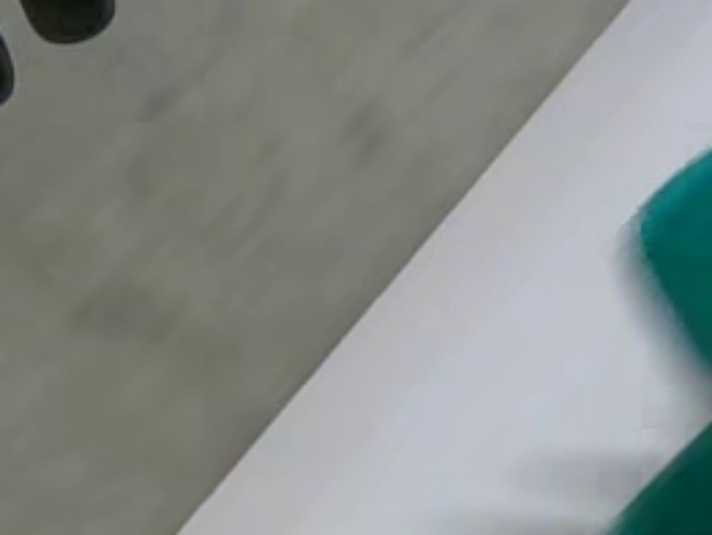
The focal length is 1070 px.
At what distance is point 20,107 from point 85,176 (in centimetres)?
4.8

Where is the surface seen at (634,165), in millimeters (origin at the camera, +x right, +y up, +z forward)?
(115, 42, 444)

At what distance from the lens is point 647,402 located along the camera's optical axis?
28.3 cm

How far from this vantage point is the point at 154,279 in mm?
592

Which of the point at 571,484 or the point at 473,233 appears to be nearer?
the point at 571,484

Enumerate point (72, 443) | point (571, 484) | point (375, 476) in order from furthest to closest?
point (72, 443) > point (375, 476) > point (571, 484)

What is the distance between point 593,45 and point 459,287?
11.11 inches

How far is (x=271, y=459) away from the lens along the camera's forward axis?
539mm

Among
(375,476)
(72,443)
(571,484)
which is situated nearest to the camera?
(571,484)

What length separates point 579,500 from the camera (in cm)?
27.2

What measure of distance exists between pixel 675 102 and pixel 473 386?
0.166 meters

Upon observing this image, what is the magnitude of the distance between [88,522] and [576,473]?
352 mm

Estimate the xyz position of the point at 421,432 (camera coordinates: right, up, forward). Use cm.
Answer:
(2.5, -6.2, 40.0)

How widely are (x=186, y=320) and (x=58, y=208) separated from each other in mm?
90

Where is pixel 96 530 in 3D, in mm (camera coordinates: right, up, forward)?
(-137, -140, 562)

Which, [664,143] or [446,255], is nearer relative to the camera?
[664,143]

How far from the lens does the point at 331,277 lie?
2.071 ft

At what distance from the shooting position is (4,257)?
564mm

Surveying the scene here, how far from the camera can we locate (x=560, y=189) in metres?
0.504

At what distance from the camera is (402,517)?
352 millimetres

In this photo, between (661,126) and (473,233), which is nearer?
(661,126)

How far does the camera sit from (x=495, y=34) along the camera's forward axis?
69.3 centimetres

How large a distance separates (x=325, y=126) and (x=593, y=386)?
35.9 centimetres
